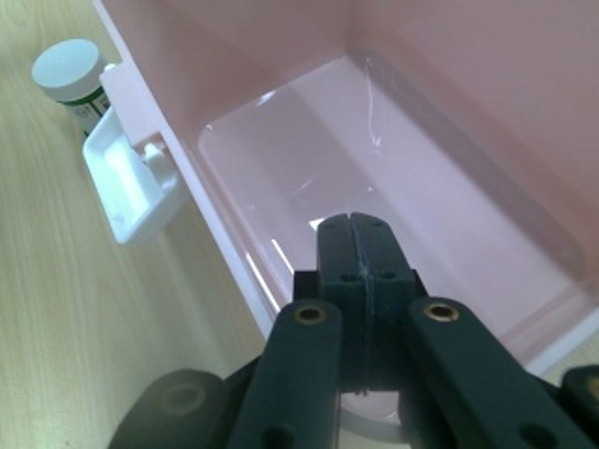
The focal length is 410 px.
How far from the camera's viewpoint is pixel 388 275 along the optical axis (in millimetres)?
84

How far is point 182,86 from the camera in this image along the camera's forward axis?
246 mm

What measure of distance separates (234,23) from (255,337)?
0.18 m

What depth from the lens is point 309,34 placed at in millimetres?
264

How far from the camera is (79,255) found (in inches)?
9.53

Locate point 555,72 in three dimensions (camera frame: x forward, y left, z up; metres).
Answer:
(0.188, -0.122, 0.073)

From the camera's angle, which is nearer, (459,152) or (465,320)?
(465,320)

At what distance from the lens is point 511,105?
0.21m

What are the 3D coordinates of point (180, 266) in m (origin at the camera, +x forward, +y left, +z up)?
(0.230, 0.066, -0.024)

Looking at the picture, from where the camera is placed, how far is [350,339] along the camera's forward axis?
0.08 metres

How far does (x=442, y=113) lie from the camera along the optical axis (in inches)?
9.83

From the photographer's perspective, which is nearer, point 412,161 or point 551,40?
point 551,40

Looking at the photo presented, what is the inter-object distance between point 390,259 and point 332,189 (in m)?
0.15

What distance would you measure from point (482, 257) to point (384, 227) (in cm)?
12.4

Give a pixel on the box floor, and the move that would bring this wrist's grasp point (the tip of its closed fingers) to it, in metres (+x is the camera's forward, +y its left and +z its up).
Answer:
(405,159), offset (0.128, -0.050, 0.047)

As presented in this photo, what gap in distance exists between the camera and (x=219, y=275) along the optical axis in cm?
22.4
